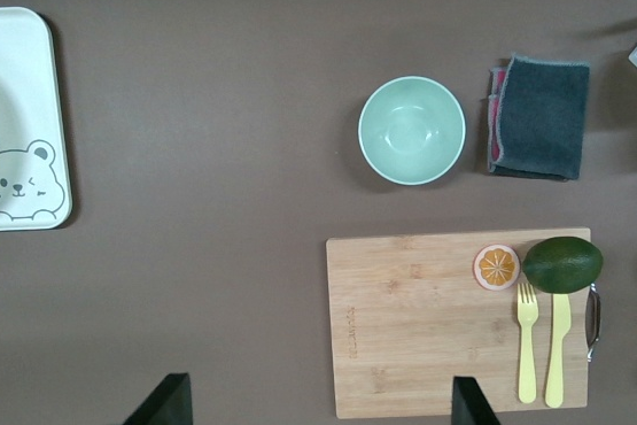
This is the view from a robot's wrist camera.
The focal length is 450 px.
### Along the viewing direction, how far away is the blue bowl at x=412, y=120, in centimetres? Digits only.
53.5

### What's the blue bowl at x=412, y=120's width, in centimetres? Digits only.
11.9

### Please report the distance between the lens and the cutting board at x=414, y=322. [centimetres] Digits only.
56.6

